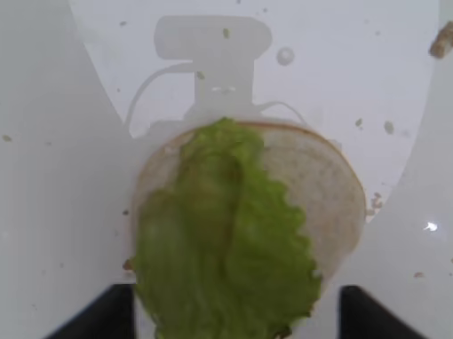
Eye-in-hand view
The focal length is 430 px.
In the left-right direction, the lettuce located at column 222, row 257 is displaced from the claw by 4 mm to the left.
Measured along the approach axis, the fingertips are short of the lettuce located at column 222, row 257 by 13 mm.
